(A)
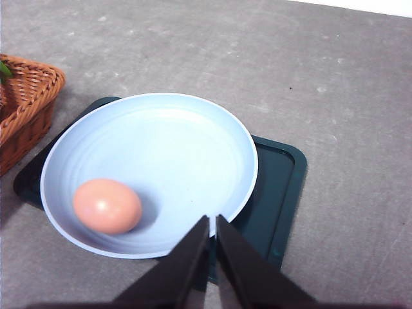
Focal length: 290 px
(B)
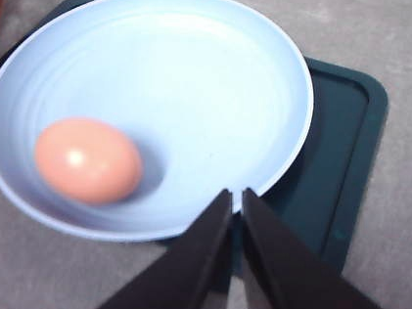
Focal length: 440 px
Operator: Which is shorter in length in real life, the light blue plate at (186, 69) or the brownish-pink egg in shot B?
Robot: the brownish-pink egg
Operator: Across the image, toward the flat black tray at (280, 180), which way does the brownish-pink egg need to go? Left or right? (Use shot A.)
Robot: right
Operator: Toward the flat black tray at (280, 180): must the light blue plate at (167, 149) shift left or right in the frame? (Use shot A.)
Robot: right
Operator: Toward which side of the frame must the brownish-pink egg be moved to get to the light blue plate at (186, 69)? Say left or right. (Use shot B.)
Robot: right
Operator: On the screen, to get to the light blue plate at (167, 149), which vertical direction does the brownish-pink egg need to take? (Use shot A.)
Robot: up
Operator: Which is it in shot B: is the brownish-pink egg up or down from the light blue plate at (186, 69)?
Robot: down
